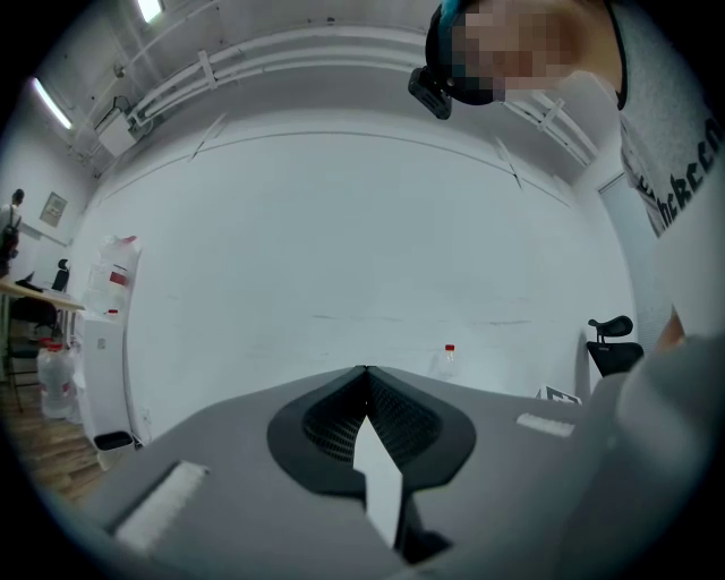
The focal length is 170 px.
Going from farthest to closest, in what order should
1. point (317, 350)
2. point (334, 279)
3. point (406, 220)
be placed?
1. point (406, 220)
2. point (334, 279)
3. point (317, 350)

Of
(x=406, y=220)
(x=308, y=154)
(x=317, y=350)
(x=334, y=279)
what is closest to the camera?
(x=317, y=350)

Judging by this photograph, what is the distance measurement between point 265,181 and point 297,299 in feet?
2.107

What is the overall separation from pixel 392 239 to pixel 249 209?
67.5 centimetres

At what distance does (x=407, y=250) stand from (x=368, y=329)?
1.135ft

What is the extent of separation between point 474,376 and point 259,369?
0.821 m

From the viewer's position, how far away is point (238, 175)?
2.360 ft

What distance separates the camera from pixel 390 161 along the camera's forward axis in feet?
2.582

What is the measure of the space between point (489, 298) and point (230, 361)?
43.20 inches

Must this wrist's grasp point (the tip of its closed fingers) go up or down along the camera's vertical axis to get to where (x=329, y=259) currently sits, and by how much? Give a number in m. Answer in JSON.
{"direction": "up", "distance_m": 0.158}

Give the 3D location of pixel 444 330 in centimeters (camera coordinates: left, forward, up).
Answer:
(-31.1, 61.0, -16.5)

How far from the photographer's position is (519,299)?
664mm

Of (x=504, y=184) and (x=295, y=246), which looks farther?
(x=504, y=184)

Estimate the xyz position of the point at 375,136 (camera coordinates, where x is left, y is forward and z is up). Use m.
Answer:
(-0.072, 0.833, 0.913)

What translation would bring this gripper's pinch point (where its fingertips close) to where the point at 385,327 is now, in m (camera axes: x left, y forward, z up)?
(-0.071, 0.489, -0.093)

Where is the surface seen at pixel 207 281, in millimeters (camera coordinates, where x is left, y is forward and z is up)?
(671, 586, 25)

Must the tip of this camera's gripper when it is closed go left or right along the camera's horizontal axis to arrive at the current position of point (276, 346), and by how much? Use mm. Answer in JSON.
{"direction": "left", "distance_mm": 318}

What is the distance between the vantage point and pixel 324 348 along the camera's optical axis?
56.7 centimetres

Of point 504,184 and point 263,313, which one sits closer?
point 263,313

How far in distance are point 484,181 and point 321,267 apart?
3.550 ft

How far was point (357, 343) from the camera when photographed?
1.901 feet

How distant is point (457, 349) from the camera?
594 mm

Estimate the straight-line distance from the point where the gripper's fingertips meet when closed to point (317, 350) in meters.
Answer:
0.512

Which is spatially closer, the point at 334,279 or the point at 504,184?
the point at 334,279

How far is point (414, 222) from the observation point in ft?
2.320

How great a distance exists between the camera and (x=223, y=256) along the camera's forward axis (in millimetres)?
615

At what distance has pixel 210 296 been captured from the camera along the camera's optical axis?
0.573m
